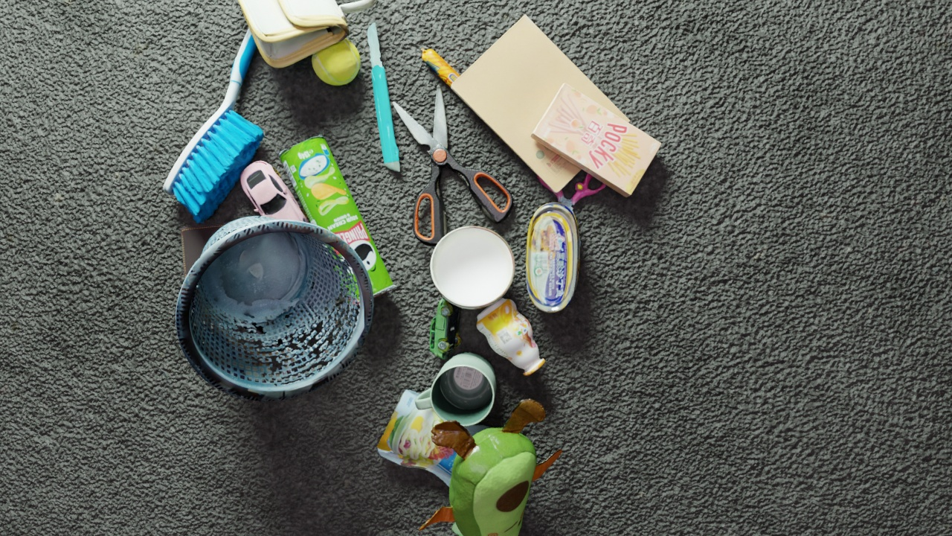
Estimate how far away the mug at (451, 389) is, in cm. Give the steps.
Endpoints: (488, 361), (440, 420)
Physical span ~ 10.2 cm
Span in the image = sqrt((488 - 440)**2 + (420 - 361)**2) = 76 px
Focal length ~ 680 px
Depth = focal length * physical span / span in the image = 680 * 10.2 / 76 = 91.3 cm
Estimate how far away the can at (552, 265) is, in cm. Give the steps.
Endpoints: (552, 203), (552, 313)
Physical span ~ 15.1 cm
Span in the image = 313 - 203 = 110 px
Depth = focal length * physical span / span in the image = 680 * 15.1 / 110 = 93.3 cm
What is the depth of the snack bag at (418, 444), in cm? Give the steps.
Endpoints: (386, 424), (455, 456)
Physical span ~ 10.8 cm
Span in the image = sqrt((455 - 386)**2 + (456 - 424)**2) = 76 px
Depth = focal length * physical span / span in the image = 680 * 10.8 / 76 = 96.6 cm
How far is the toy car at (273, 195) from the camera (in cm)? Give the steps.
Endpoints: (255, 161), (298, 221)
Physical span ~ 10.5 cm
Span in the image = sqrt((298 - 255)**2 + (221 - 161)**2) = 74 px
Depth = focal length * physical span / span in the image = 680 * 10.5 / 74 = 96.5 cm
